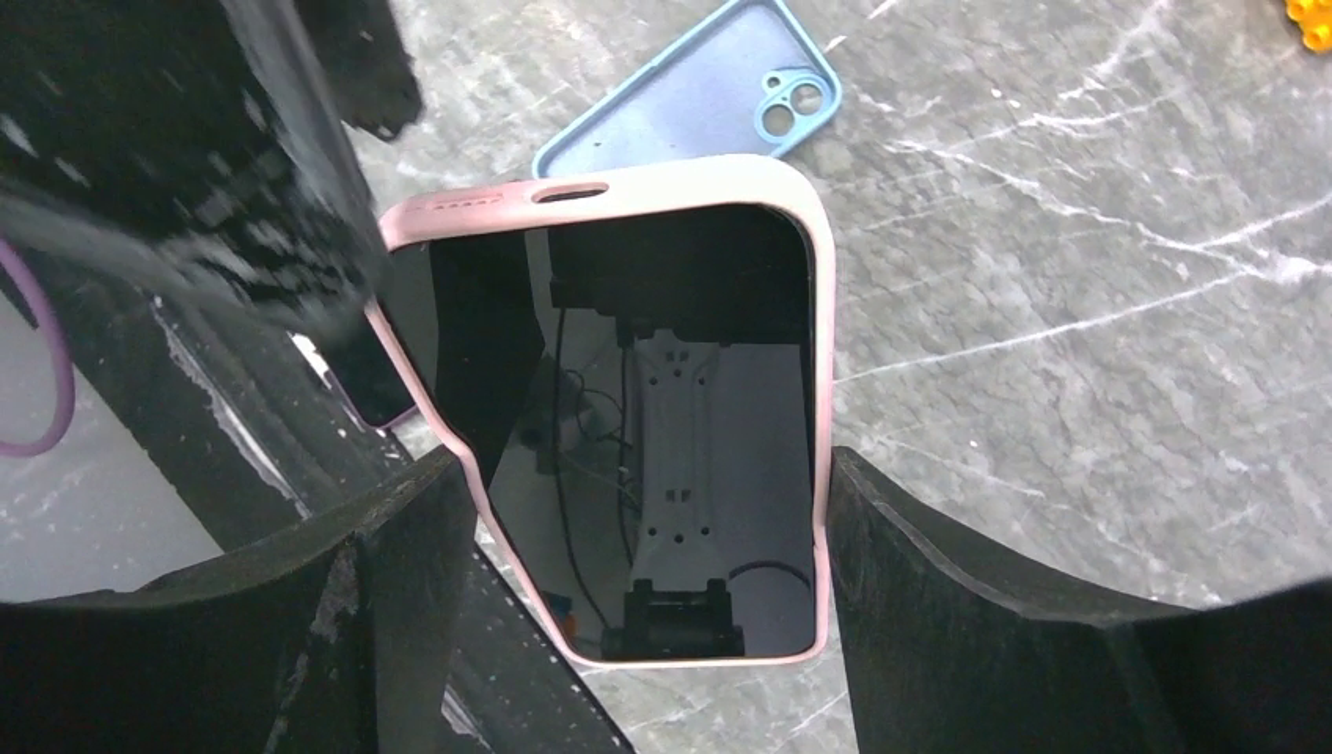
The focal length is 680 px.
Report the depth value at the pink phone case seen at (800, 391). 0.114 meters
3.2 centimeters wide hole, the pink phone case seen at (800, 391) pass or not No
